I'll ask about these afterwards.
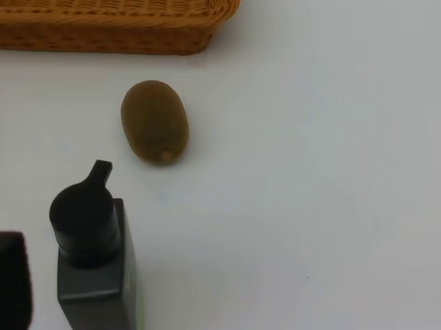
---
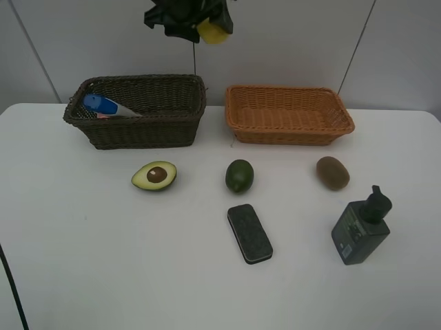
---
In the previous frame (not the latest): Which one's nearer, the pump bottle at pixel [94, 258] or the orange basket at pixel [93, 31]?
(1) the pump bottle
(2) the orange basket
(1)

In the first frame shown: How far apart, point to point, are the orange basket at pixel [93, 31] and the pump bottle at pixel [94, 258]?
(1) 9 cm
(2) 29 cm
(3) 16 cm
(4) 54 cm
(2)

